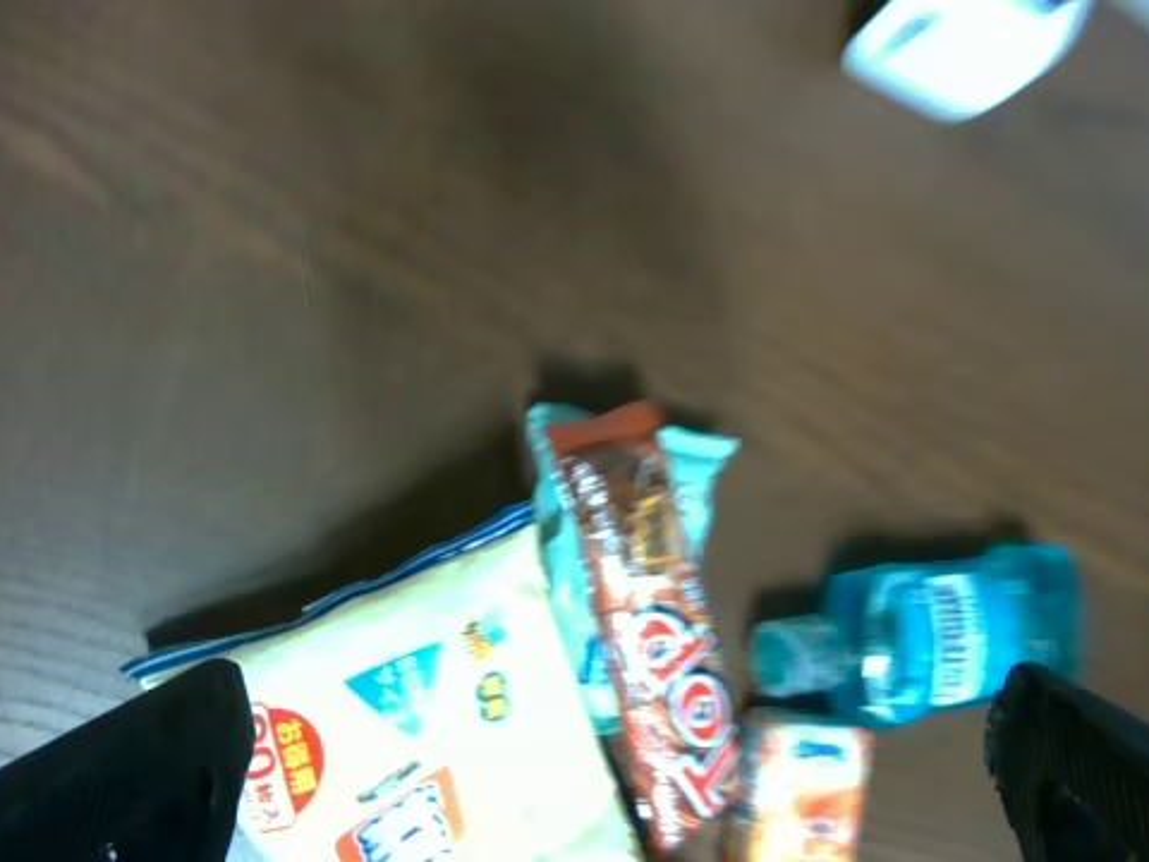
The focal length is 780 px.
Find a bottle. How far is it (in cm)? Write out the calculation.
Location: (913, 642)
Opposite edges: (904, 566), (928, 713)
Span in the image = √((928 - 904)² + (713 - 566)²) = 149 px
True span ≈ 6.5 cm
Depth = focal length × true span / span in the image = 780 × 6.5 / 149 = 34.0 cm
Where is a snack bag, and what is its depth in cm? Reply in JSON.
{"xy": [807, 755], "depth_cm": 32.2}
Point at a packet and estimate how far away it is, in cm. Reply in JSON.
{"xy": [611, 456], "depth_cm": 28.0}
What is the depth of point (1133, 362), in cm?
45.5
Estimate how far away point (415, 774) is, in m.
0.249
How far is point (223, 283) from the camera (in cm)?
27.0
